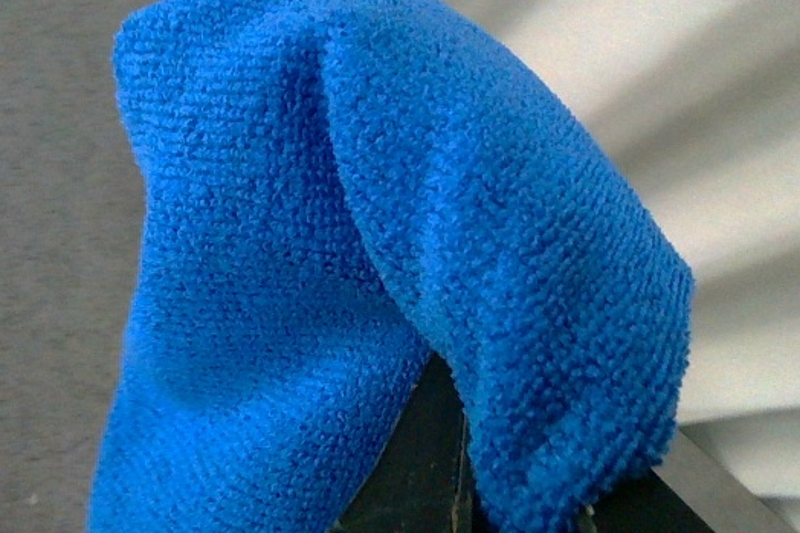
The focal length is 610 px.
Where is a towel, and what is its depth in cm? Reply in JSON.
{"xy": [376, 196], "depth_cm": 7.8}
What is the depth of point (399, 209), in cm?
7.7
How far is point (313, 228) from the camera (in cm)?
9.1
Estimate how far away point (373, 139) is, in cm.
7.7
